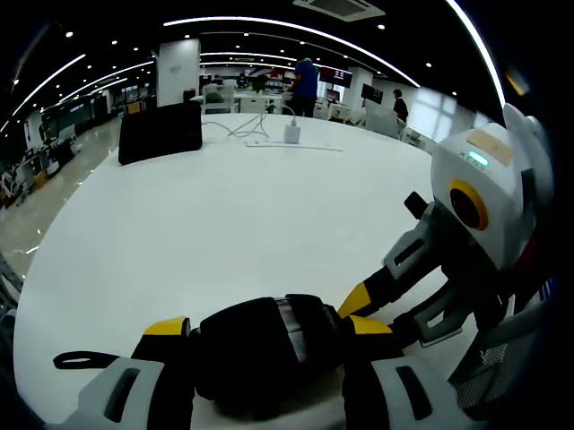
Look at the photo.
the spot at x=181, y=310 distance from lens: 0.14 metres
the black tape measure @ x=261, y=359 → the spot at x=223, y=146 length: 0.49 metres
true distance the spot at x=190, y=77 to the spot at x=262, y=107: 3.25 metres
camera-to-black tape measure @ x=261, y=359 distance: 0.06 metres
